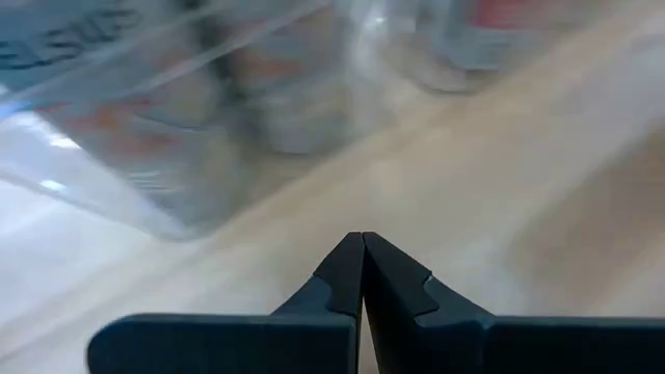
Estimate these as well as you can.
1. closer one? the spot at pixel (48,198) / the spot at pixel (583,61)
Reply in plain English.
The spot at pixel (48,198).
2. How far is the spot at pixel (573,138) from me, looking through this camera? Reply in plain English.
Somewhere near 18.9 centimeters.
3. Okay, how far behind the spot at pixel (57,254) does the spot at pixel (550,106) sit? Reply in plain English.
Approximately 3.0 centimeters.
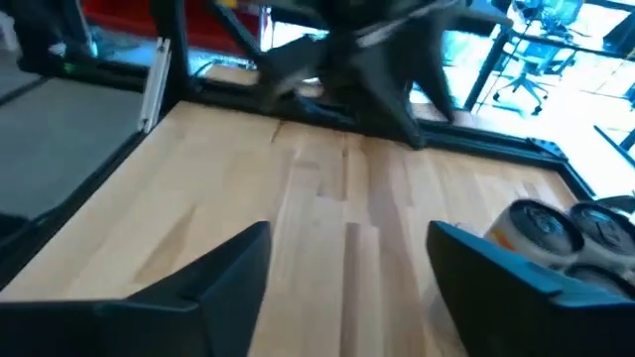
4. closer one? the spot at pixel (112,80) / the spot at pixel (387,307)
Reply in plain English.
The spot at pixel (387,307).
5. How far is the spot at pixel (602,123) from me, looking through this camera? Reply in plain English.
Somewhere near 297.8 centimeters.
